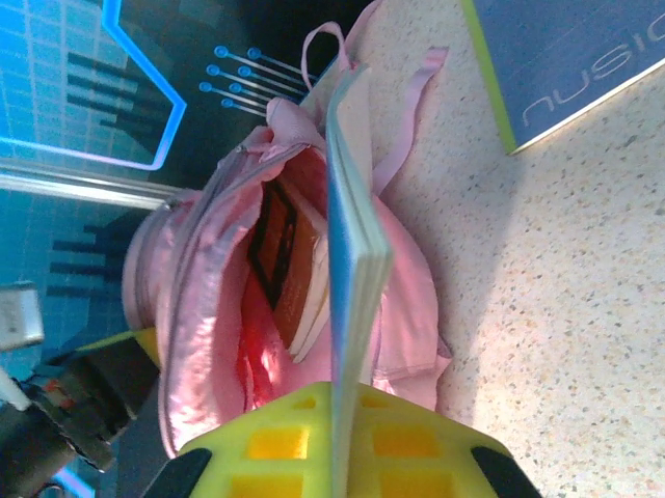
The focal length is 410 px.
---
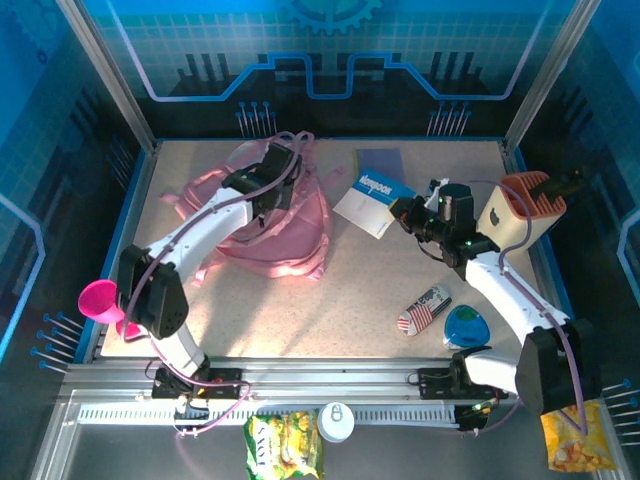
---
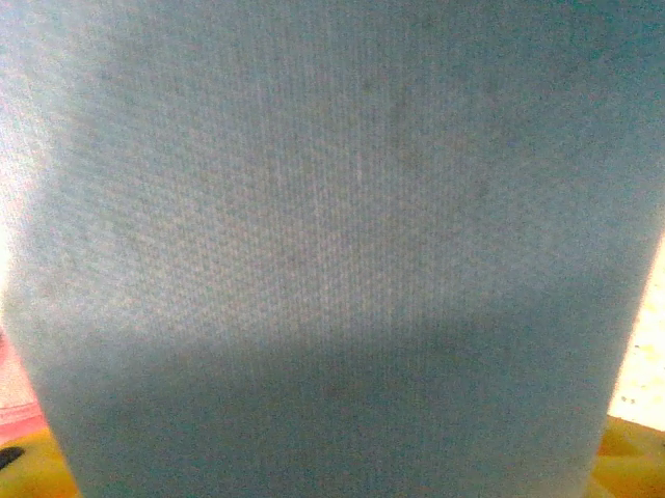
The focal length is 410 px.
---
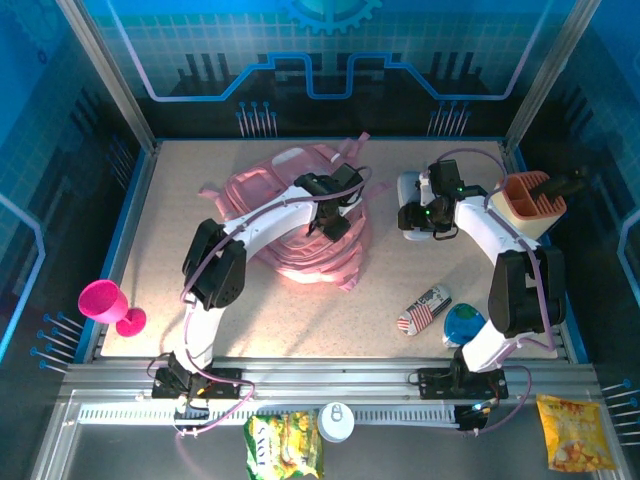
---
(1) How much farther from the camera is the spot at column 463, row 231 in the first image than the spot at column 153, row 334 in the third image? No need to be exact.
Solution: 27 centimeters
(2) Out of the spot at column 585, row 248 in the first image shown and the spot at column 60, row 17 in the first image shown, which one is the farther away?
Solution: the spot at column 60, row 17 in the first image shown
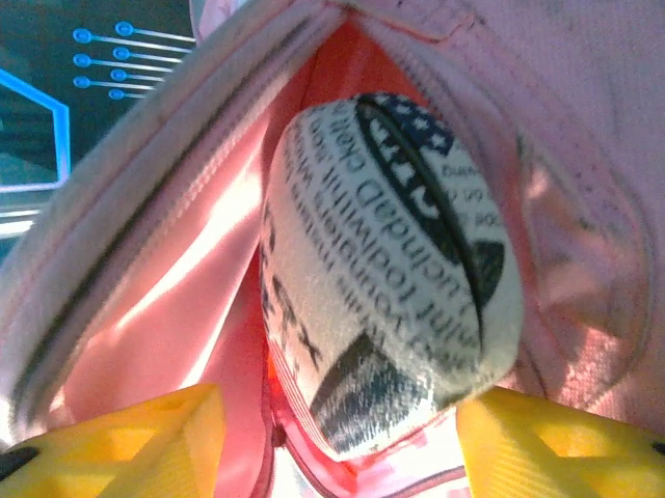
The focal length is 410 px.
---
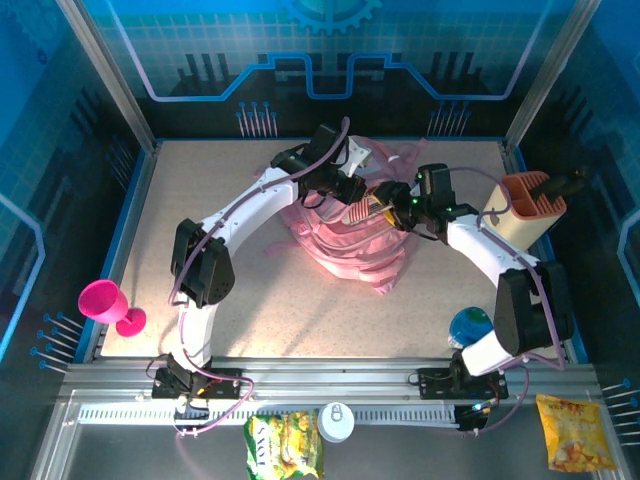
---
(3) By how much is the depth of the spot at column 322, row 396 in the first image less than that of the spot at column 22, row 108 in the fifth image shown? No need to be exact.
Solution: 42 centimeters
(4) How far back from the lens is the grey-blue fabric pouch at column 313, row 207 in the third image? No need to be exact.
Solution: 5 centimeters
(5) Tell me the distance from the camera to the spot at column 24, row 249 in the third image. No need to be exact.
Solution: 5 centimeters
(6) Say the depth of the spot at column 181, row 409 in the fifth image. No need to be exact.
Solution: 8 centimeters
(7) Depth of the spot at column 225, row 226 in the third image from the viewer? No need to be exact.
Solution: 5 centimeters
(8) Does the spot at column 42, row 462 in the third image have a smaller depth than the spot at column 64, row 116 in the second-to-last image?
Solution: yes
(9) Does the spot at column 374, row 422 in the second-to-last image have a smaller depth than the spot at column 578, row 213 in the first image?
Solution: yes
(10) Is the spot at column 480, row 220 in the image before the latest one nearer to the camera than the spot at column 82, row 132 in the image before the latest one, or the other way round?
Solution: the spot at column 480, row 220 in the image before the latest one
